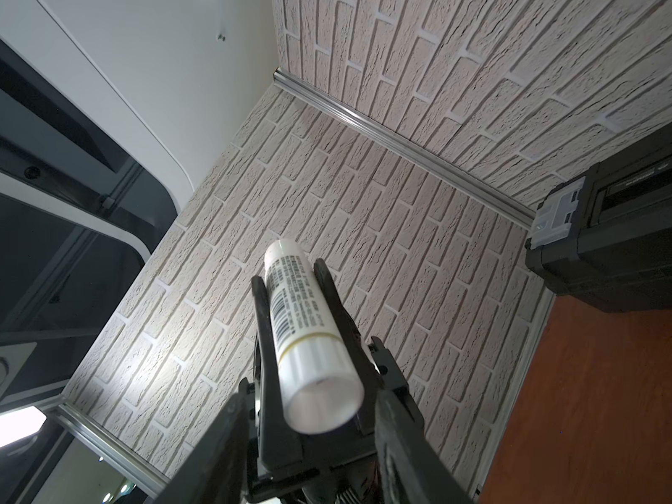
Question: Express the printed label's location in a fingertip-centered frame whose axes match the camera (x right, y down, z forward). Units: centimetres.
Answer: (-0.8, -3.0, 1.8)

